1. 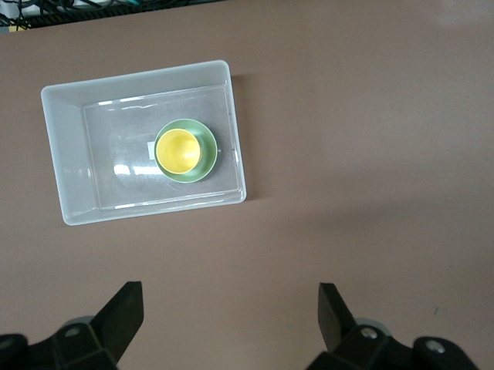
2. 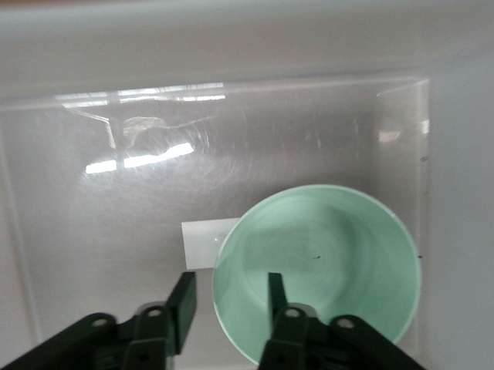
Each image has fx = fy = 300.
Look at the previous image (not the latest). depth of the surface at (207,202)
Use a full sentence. The surface at (207,202) has a depth from the camera of 570 millimeters.
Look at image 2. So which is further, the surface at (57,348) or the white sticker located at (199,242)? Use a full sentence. Between the surface at (57,348) and the white sticker located at (199,242), the one lying at greater depth is the white sticker located at (199,242).
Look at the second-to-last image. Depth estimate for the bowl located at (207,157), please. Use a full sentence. The z-distance from the camera to the bowl located at (207,157) is 554 millimeters.
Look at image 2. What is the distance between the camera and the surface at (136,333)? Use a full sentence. Judging by eye, the surface at (136,333) is 103 millimeters from the camera.
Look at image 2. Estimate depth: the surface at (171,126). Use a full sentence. Along the camera's viewing axis, the surface at (171,126) is 200 millimeters out.
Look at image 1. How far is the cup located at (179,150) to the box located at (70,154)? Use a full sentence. Measured point to point, the cup located at (179,150) and the box located at (70,154) are 206 millimeters apart.
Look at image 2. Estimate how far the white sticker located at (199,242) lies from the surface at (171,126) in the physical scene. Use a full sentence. A straight line from the surface at (171,126) to the white sticker located at (199,242) would be 84 millimeters long.
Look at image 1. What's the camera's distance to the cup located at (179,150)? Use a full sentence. From where the picture was taken, the cup located at (179,150) is about 539 millimeters away.
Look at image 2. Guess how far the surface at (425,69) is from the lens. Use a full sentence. The surface at (425,69) has a depth from the camera of 193 millimeters.
